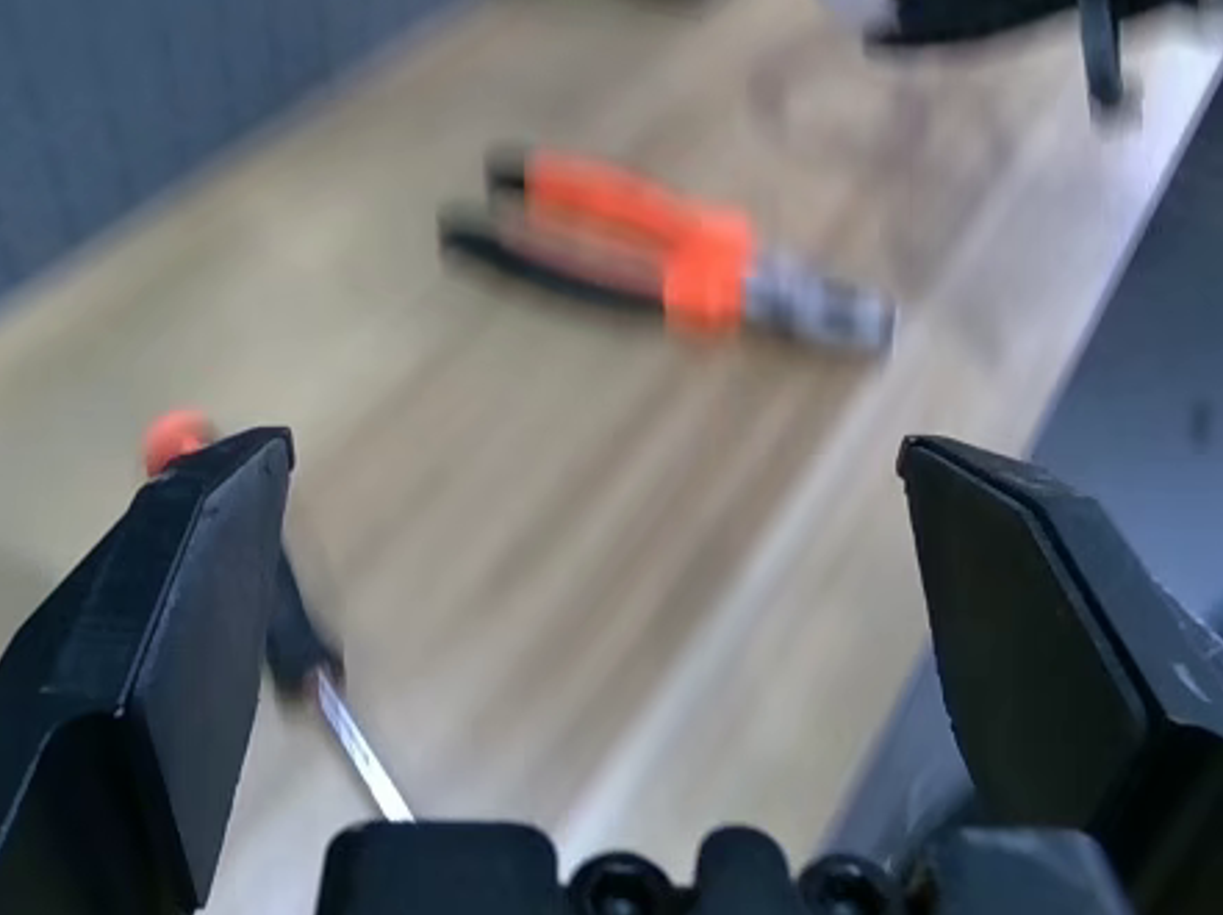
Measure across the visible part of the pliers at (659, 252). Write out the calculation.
Actual size ≈ 15.0 cm
Endpoints: (489, 196), (891, 330)
Apparent size = √((891 − 489)² + (330 − 196)²) = 424 px
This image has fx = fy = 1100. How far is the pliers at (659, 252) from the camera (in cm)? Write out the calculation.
Depth = focal length × actual size ÷ apparent size = 1100 × 15.0 ÷ 424 = 38.9 cm
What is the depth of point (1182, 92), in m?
0.492
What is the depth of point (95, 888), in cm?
8.2
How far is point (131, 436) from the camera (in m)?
0.324
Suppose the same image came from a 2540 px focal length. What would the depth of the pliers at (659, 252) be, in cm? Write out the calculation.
Depth = focal length × actual size ÷ apparent size = 2540 × 15.0 ÷ 424 = 89.9 cm
